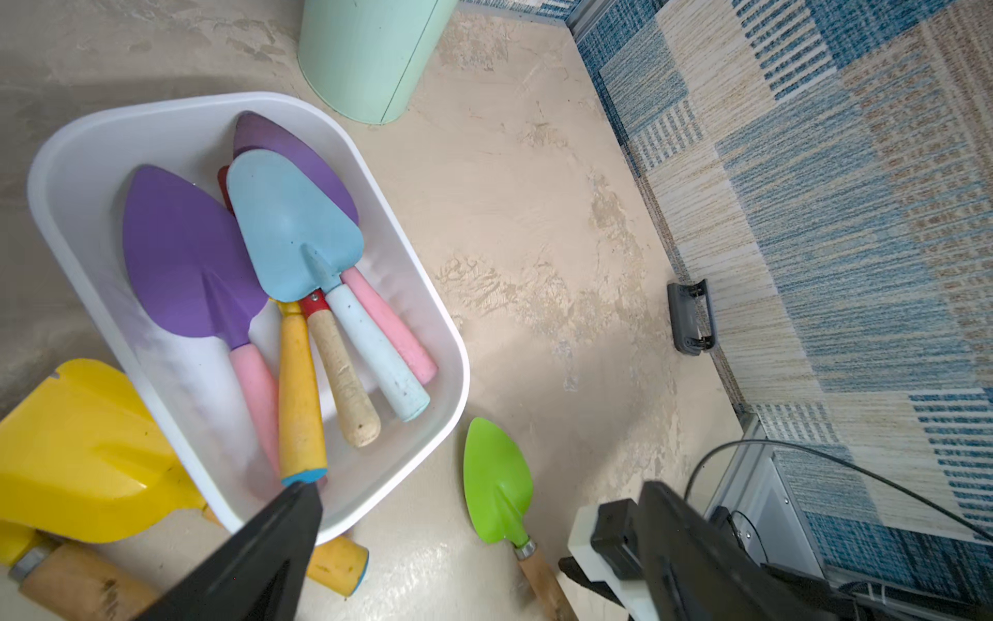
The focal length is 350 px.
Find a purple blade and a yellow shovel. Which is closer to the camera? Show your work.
Purple blade: pixel (194, 283), depth ≈ 22.5 cm
Yellow shovel: pixel (94, 477), depth ≈ 18.3 cm
Depths: 18.3 < 22.5
Answer: yellow shovel
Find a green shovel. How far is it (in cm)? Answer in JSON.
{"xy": [494, 467], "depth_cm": 31.0}
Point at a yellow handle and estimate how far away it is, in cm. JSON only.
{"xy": [301, 430], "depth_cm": 20.6}
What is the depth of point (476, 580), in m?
0.287
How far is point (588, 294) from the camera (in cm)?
45.6
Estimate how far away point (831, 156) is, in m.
0.456
